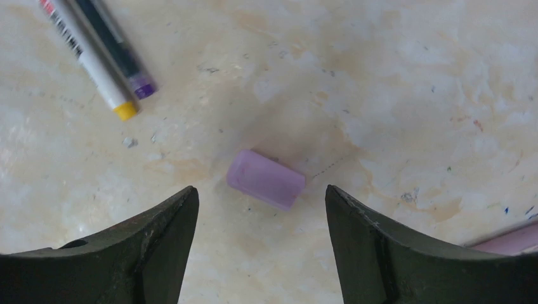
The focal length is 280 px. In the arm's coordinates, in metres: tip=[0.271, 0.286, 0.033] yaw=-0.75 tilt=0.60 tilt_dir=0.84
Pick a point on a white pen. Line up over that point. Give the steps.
White pen: at (60, 14)
Going straight down, the gripper lands at: (262, 186)
Offset right in the picture ≈ -0.097 m
Offset up in the picture ≈ 0.089 m
Picture right, in the arm's axes = (cos(yaw), sin(yaw)) = (cos(-0.75), sin(-0.75)) = (0.732, -0.682)
Picture up, in the arm's axes = (-sin(yaw), cos(yaw)) = (0.682, 0.732)
Move = offset right × picture right + offset up × picture up = -0.097 × (0.732, -0.682) + 0.089 × (0.682, 0.732) = (-0.010, 0.131) m
New position = tip + move = (0.271, 0.286) + (-0.010, 0.131) = (0.261, 0.417) m
Length of the move = √((-0.010)² + 0.131²) = 0.131 m
Lined up before the move (within 0.02 m)? 0.131 ≥ 0.02, so no
